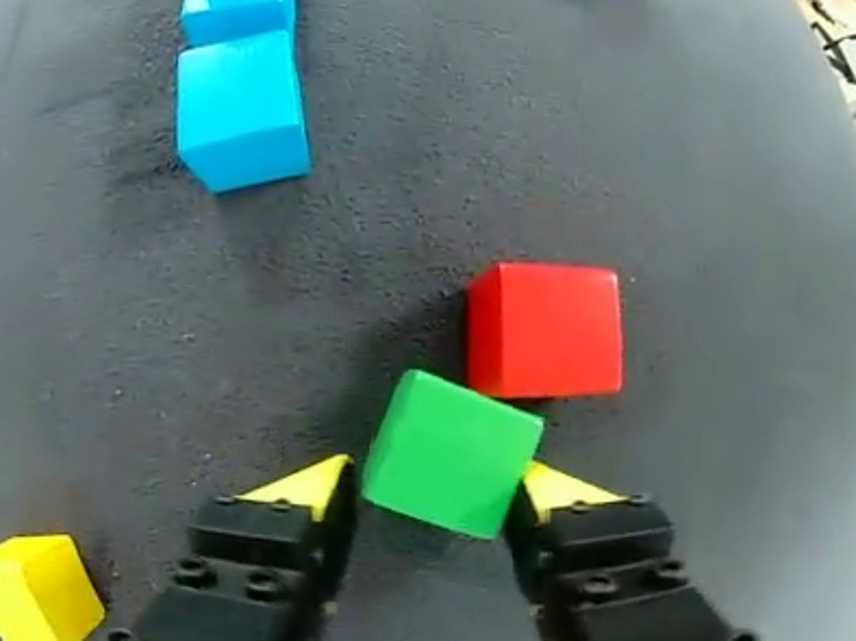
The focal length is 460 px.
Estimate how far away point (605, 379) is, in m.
0.100
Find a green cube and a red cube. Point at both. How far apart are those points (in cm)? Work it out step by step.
Green cube: at (448, 459), depth ~ 9.2 cm
Red cube: at (542, 322), depth ~ 10.0 cm
Offset in the image plane ~ 3.5 cm
Depth offset = 10.0 - 9.2 = 0.8 cm
Straight-line distance = sqrt(offset in the image plane**2 + depth offset**2) = sqrt(3.5**2 + 0.8**2) = 3.6 cm
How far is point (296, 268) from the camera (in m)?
0.121
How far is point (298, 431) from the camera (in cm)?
11.5
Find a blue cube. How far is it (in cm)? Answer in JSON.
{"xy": [242, 129], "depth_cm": 9.4}
